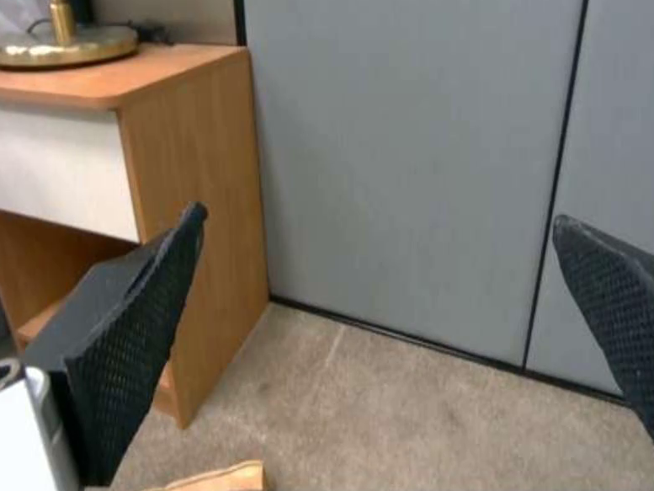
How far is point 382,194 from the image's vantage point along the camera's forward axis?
762mm

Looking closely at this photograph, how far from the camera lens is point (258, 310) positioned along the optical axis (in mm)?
924

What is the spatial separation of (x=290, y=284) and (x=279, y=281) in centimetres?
2.8

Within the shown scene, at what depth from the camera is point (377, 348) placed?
839 millimetres

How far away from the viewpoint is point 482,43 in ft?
1.999

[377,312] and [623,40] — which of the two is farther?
[377,312]

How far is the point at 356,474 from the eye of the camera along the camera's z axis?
633mm

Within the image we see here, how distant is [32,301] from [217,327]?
39.2 cm

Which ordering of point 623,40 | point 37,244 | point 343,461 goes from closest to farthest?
point 623,40, point 343,461, point 37,244

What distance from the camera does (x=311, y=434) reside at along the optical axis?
0.692 metres

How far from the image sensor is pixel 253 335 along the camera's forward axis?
34.94 inches

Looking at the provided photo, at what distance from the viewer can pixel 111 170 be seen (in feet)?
1.861

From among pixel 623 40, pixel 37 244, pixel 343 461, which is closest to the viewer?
pixel 623 40

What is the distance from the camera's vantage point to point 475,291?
0.749 m

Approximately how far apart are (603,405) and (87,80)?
2.982 ft

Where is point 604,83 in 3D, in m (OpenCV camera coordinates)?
(0.395, -0.172, 0.558)

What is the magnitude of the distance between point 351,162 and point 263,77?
204 mm

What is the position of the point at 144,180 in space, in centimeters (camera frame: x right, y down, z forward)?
(-24.7, -6.6, 57.2)

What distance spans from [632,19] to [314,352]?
2.175 feet

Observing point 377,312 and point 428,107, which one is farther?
point 377,312

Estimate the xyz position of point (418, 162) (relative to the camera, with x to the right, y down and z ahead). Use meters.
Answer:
(0.161, -0.109, 0.712)

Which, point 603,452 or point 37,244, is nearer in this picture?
point 603,452

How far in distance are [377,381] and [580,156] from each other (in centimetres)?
44.6
